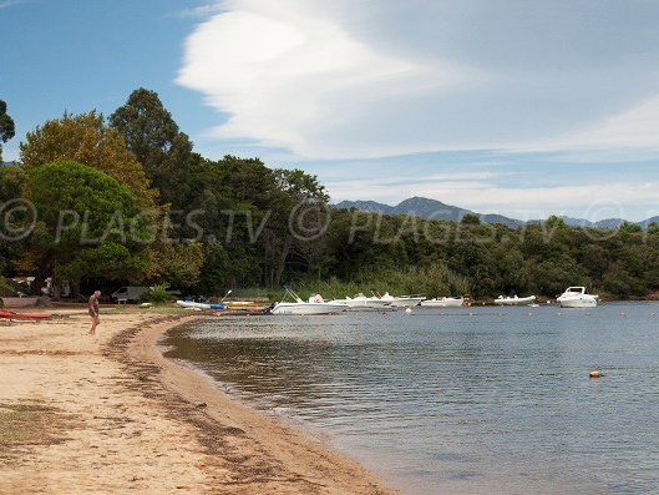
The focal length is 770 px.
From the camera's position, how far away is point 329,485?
10643 mm

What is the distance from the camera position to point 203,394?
19819 millimetres

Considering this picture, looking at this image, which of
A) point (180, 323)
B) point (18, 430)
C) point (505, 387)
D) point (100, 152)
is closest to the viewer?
point (18, 430)

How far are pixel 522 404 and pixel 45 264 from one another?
57542mm

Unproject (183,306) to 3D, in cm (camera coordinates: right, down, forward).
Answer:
(-1482, 596, 7913)

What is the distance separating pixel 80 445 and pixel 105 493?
2834mm

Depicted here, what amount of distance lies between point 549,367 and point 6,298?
1797 inches

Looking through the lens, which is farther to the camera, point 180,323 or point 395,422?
point 180,323

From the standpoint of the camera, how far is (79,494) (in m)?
8.99

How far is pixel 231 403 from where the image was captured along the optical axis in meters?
18.9

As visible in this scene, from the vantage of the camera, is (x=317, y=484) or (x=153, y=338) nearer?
(x=317, y=484)

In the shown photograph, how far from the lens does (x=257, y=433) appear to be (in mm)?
14475

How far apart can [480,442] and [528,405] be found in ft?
17.7

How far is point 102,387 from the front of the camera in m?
18.5

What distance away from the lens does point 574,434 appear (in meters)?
16.0

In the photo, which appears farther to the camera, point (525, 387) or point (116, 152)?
point (116, 152)

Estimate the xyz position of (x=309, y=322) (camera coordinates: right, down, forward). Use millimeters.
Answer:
(-1800, 6774, 70238)

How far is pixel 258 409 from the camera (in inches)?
730

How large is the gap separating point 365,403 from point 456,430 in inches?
164

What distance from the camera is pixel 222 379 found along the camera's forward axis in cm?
2460

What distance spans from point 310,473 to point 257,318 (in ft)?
207

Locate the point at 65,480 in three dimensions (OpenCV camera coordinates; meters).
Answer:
(-3.24, 2.86, 9.58)

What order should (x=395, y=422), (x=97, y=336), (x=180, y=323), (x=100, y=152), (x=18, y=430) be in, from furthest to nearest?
(x=100, y=152) > (x=180, y=323) > (x=97, y=336) > (x=395, y=422) > (x=18, y=430)
